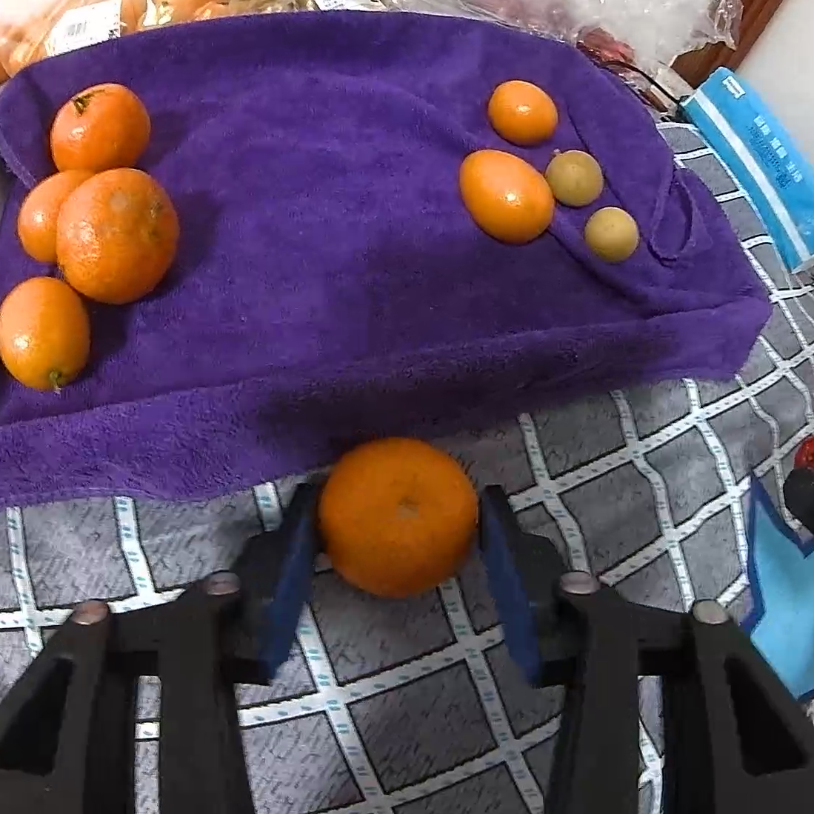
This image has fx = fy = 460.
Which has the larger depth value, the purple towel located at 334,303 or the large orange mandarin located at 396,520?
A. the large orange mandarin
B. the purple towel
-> B
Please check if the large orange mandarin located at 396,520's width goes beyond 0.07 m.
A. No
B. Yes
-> A
